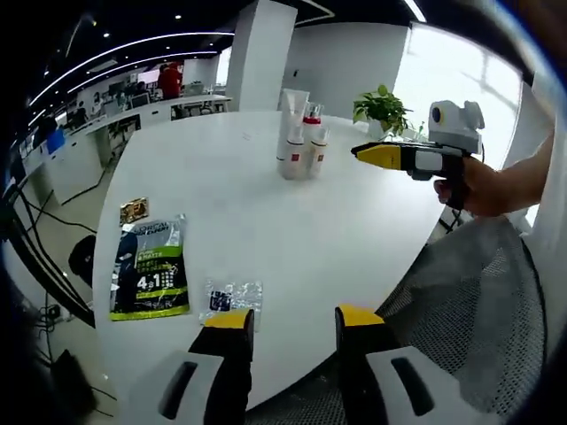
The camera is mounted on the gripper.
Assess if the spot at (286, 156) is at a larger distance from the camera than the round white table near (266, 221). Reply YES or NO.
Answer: YES
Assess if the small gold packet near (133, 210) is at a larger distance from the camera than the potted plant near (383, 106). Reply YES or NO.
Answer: NO
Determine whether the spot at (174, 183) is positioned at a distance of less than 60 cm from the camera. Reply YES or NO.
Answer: YES
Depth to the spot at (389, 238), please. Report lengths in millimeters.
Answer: 302 mm
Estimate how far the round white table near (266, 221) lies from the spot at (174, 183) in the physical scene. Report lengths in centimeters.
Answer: 21.7 cm
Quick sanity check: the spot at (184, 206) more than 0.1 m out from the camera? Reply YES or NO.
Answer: YES
